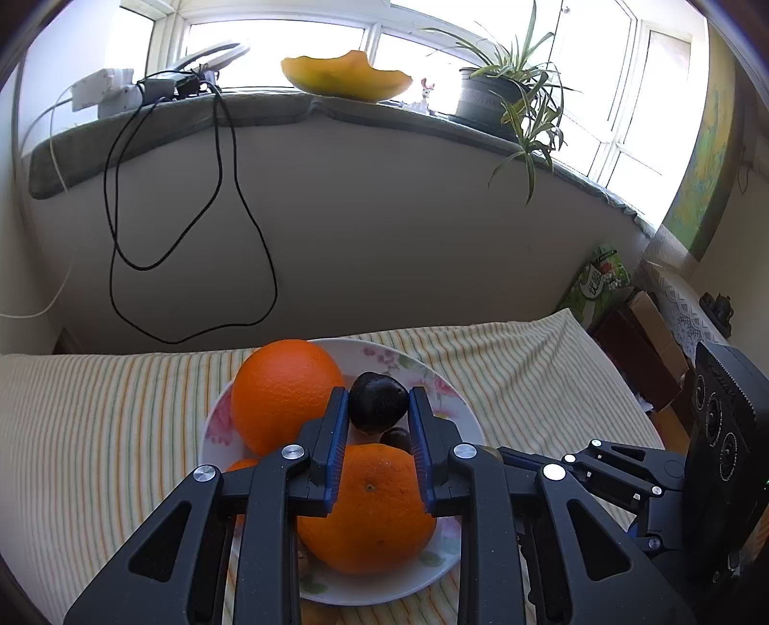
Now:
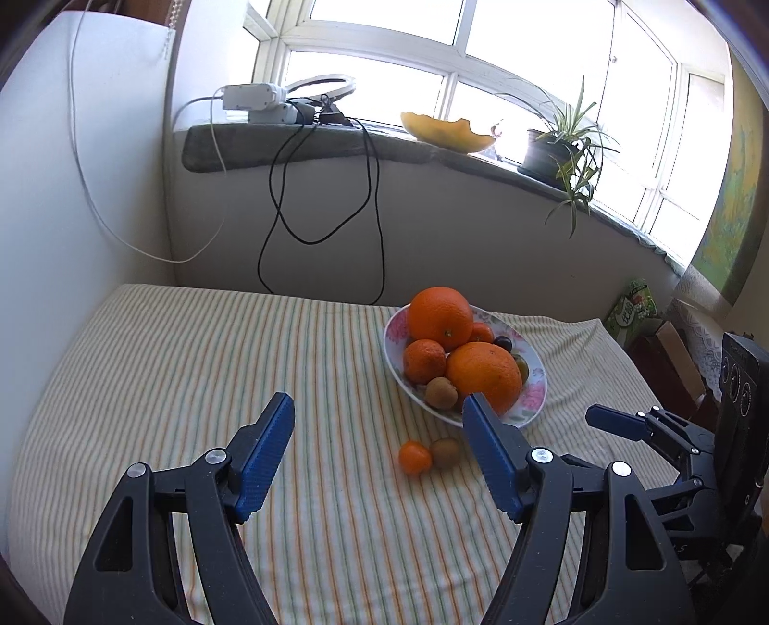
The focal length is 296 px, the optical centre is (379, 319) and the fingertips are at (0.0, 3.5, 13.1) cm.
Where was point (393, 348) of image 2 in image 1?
[224, 451]
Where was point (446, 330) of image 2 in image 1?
[283, 432]
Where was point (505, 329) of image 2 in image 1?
[422, 375]
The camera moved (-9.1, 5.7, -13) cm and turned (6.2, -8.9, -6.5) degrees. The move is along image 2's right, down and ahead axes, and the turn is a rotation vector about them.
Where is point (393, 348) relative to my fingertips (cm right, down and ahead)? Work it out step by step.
Match in image 1: (224, 451)
Lens distortion: too large to triangulate
Depth by eye ≈ 27.1 cm
Right of the camera = (x - centre x) × depth / focal length = (393 - 379) × 27.1 / 296 = 1.3 cm
Down from the camera = (y - centre y) × depth / focal length = (348 - 319) × 27.1 / 296 = 2.7 cm
From the fingertips = (right, down, depth) - fingertips = (1.3, 2.7, 27.1) - (0.0, 3.5, 13.1) = (1.3, -0.8, 14.0) cm
Is that point where the fingertips would close? no
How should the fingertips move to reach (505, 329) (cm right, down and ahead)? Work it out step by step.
Match in image 1: (422, 375)
Lens distortion: small
Corrected for the turn = (422, 375) rotated by (-6.2, 8.9, 6.5) degrees = (463, 419)
Parallax in y = 419 - 329 = 90 px
Pixels from centre = 419 - 319 = 100 px
Depth = (focal length × move down - pixels from centre × move ahead) / parallax = (296 × 5.7 - 100 × (-13)) / 90 = (1687.2 - (-1300)) / 90 = 2987.2 / 90 = 33.2 cm
Right of the camera ≈ 15.2 cm
Down from the camera ≈ 1.2 cm
From the fingertips = (right, down, depth) - fingertips = (15.2, 1.2, 33.2) - (0.0, 3.5, 13.1) = (15.2, -2.3, 20.1) cm
Is that point where the fingertips would close? no
